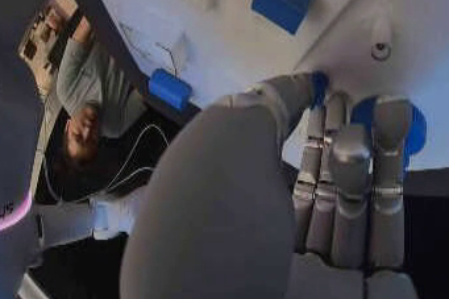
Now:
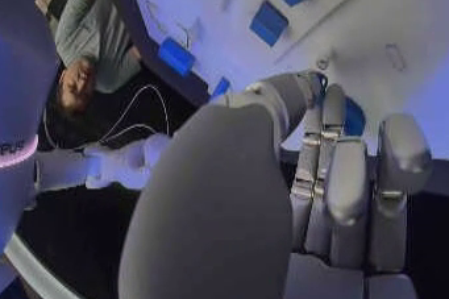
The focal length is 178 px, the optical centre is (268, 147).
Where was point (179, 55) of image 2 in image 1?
[171, 86]
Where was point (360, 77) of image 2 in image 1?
[427, 67]
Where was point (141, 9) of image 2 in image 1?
[125, 41]
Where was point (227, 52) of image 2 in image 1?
[226, 69]
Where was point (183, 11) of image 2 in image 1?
[163, 25]
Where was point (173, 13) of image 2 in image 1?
[150, 31]
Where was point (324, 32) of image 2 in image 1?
out of view
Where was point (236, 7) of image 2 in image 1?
out of view
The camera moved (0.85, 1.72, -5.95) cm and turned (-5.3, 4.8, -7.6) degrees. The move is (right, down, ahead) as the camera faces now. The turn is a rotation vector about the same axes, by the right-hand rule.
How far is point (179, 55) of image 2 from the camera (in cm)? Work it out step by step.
Match in image 1: (171, 86)
Lens distortion: too large to triangulate
Estimated depth: about 25.5 cm
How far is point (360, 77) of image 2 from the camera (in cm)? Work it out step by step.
Match in image 1: (427, 67)
Lens distortion: too large to triangulate
Estimated depth: about 13.4 cm
